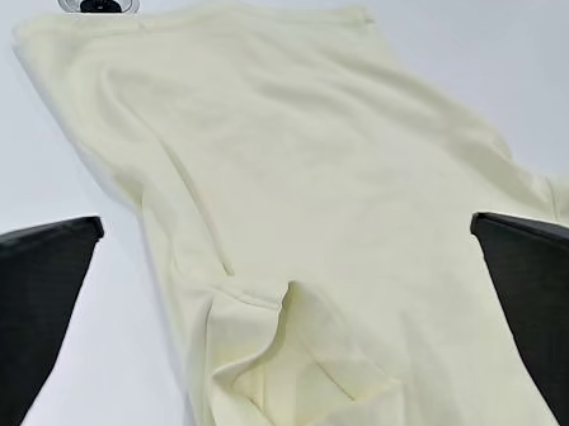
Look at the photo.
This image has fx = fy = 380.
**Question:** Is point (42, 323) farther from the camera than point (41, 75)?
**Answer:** Nope

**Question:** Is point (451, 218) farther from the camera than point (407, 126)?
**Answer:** Nope

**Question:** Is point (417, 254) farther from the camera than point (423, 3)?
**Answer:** Nope

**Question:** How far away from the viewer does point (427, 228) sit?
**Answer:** 26.9 cm

